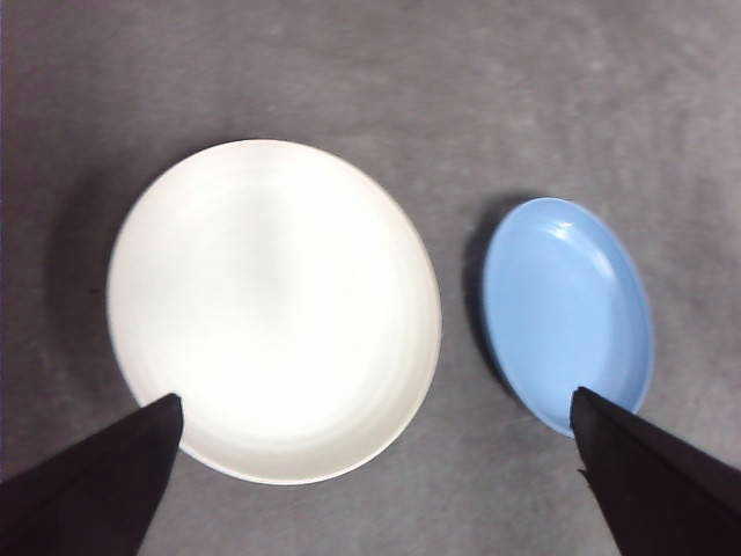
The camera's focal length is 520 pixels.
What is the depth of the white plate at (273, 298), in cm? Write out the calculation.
Actual span ≈ 20.2 cm
Edge pixels: (154, 183), (395, 437)
Apparent span = √((395 − 154)² + (437 − 183)²) = 350 px
Depth = focal length × actual span ÷ apparent span = 520 × 20.2 ÷ 350 = 30.0 cm
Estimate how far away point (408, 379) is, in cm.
35.1
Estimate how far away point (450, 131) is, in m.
0.444
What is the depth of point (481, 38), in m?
0.496
